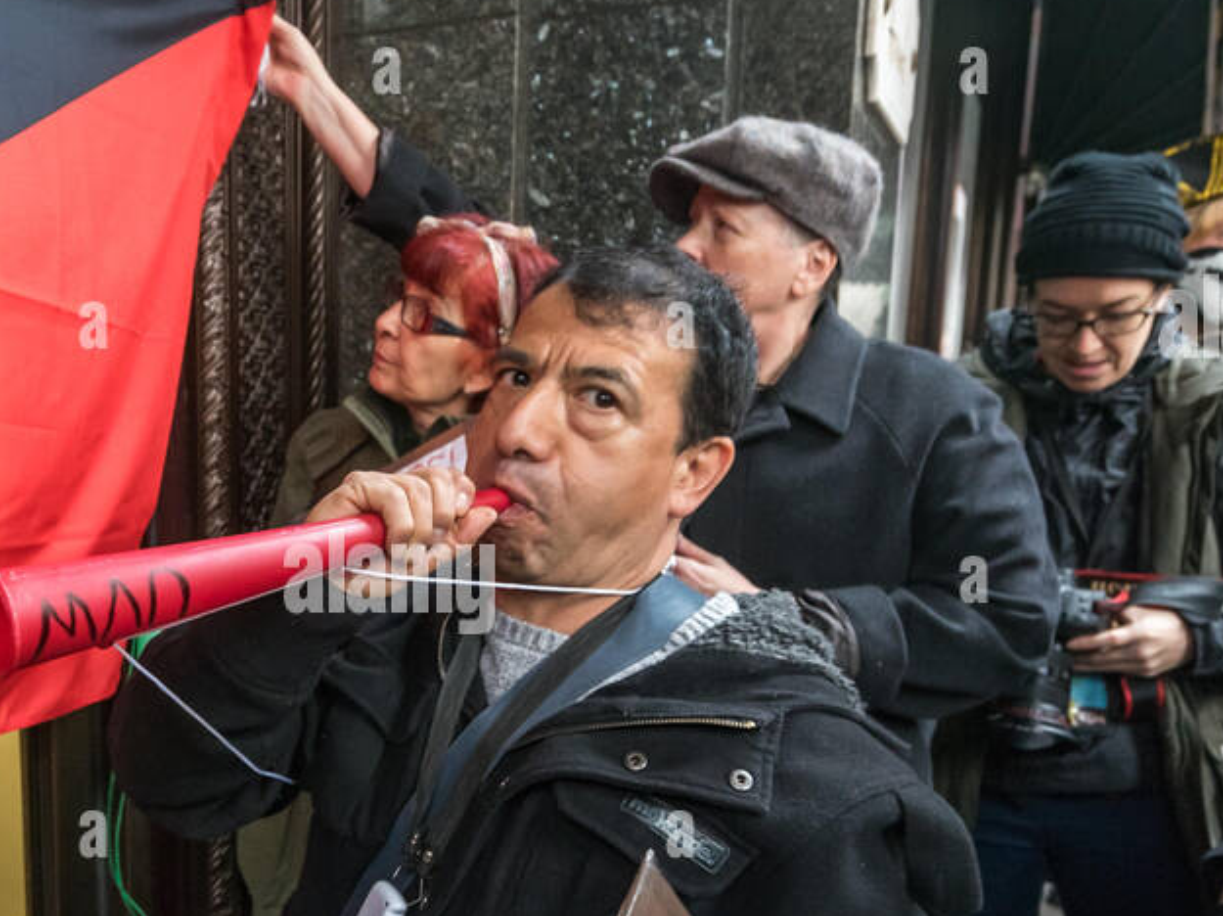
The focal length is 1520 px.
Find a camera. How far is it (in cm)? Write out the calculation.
Position in the image: (1098, 693)
Edge pixels: (1008, 746), (1180, 576)
Apparent size = √((1180 - 1008)² + (746 - 576)²) = 242 px
True size ≈ 26.6 cm
Depth = focal length × true size / apparent size = 1520 × 26.6 / 242 = 167.1 cm
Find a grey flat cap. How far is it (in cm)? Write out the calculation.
Position in the image: (779, 177)
Edge pixels: (658, 159), (881, 194)
Apparent size = √((881 - 658)² + (194 - 159)²) = 226 px
True size ≈ 22.5 cm
Depth = focal length × true size / apparent size = 1520 × 22.5 / 226 = 151.3 cm
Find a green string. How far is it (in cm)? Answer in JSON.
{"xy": [120, 856], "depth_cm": 169.1}
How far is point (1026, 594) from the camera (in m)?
1.545
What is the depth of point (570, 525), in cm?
109.4
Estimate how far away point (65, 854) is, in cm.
173.0
